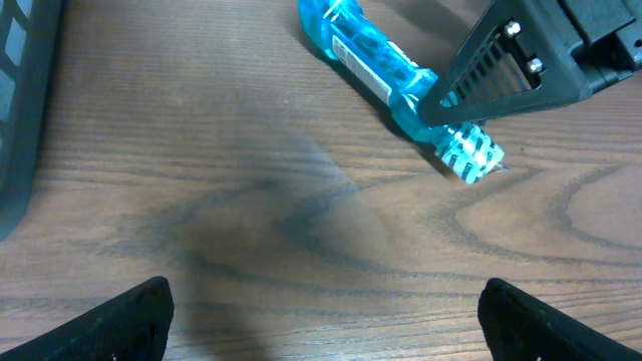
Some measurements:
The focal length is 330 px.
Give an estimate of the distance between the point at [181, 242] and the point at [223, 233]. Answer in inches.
1.0in
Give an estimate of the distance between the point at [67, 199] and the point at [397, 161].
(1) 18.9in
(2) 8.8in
2
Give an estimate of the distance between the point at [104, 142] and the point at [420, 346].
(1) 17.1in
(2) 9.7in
2
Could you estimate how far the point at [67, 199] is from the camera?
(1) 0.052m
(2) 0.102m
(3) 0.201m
3
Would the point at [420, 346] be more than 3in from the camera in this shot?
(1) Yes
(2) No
1
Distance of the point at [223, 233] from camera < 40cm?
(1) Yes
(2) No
1
